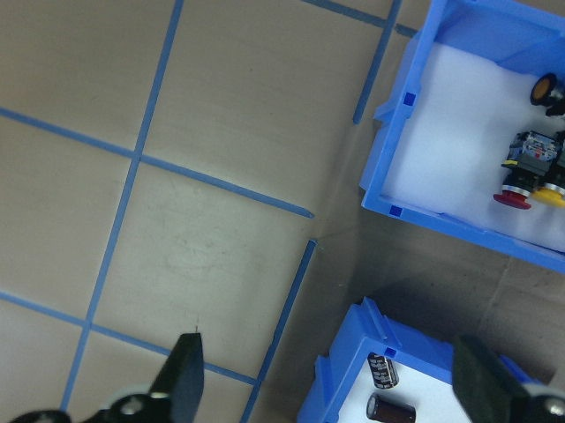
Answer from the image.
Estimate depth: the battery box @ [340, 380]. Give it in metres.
It's 0.408 metres away.

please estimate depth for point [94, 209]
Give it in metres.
Point [94, 209] sits about 0.512 metres away.

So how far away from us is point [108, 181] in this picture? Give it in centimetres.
The camera is 50.7 centimetres from point [108, 181].

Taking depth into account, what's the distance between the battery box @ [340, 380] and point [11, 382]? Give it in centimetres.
That's roughly 45.5 centimetres.

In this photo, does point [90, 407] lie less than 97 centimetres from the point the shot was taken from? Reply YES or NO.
YES.

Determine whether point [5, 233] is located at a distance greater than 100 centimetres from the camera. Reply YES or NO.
NO.

